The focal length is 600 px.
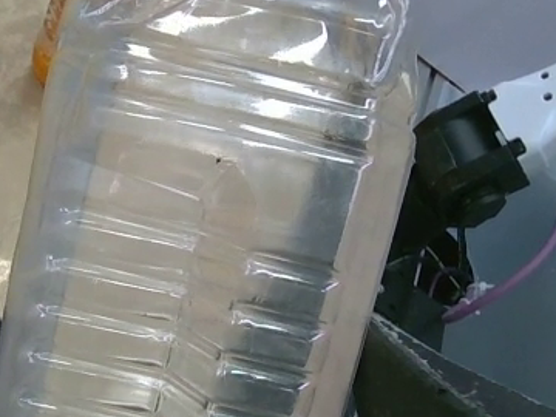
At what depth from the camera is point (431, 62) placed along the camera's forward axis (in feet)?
2.576

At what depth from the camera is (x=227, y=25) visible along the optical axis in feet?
0.404

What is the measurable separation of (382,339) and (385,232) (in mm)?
22

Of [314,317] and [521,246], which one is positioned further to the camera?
[521,246]

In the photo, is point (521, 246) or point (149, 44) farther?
point (521, 246)

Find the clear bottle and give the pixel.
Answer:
(210, 203)

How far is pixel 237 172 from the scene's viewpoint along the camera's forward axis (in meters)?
0.123

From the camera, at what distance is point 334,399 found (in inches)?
4.99

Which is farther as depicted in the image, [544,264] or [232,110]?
[544,264]

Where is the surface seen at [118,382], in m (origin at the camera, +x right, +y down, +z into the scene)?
(-0.033, 0.036, 0.121)

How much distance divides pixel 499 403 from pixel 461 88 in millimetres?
758

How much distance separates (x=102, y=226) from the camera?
121 millimetres

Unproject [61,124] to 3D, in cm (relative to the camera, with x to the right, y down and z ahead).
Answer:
(-4.5, -1.7, 12.0)

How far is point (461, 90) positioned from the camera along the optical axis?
0.802m

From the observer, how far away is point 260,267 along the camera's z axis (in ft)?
0.406

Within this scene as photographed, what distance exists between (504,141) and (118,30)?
391 millimetres

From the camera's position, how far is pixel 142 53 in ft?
0.397
